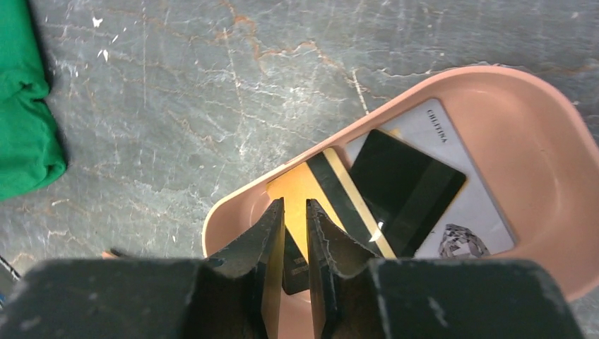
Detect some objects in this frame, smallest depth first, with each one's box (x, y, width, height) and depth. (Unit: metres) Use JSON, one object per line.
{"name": "pink plastic tray", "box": [202, 66, 397, 273], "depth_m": 0.144}
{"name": "white card", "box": [345, 99, 169, 159], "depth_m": 0.156}
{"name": "black card", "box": [349, 130, 117, 127], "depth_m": 0.164}
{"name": "green cloth", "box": [0, 0, 66, 201], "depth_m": 0.305}

